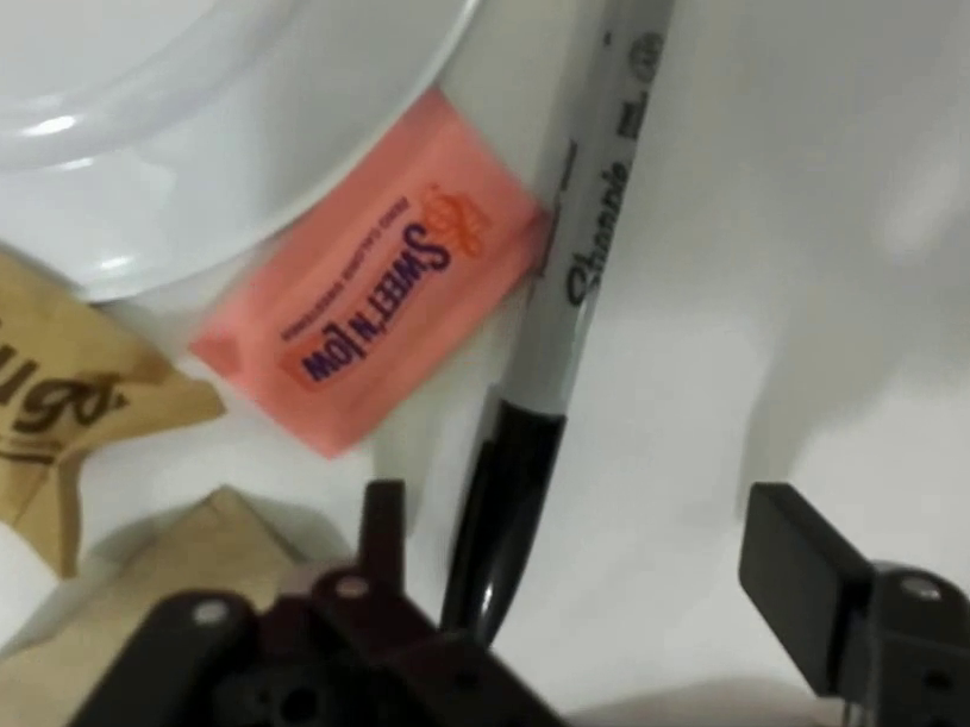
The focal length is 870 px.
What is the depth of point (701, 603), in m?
0.181
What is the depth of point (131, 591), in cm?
16.3
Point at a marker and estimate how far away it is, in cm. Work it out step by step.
Location: (561, 315)
Edges: (525, 308), (588, 324)
Size in pixels = sqrt((588 - 525)**2 + (324 - 308)**2) = 65 px
Physical size ~ 1.1 cm
Depth = focal length * physical size / size in pixels = 870 * 1.1 / 65 = 14.7 cm
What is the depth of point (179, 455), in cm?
16.1
